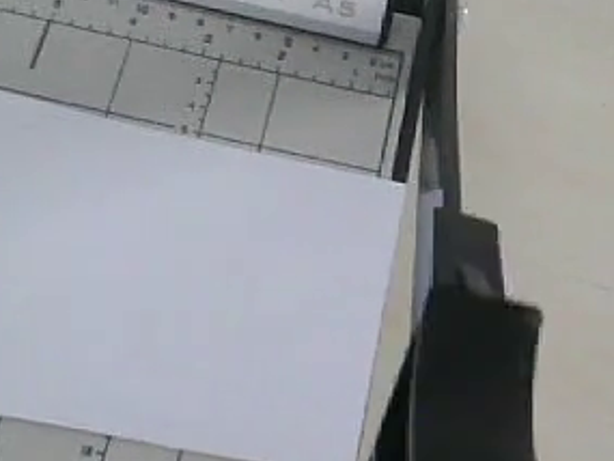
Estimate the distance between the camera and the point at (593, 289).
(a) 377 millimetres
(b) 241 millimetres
(a)
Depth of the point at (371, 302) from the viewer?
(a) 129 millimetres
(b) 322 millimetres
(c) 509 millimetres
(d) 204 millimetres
(b)
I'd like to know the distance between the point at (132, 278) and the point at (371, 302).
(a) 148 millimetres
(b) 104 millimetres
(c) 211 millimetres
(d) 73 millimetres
(d)
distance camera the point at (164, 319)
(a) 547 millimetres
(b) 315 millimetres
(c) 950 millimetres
(b)
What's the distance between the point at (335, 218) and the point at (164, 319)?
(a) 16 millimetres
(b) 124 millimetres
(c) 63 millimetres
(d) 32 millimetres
(c)
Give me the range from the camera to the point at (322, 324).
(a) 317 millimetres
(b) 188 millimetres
(a)
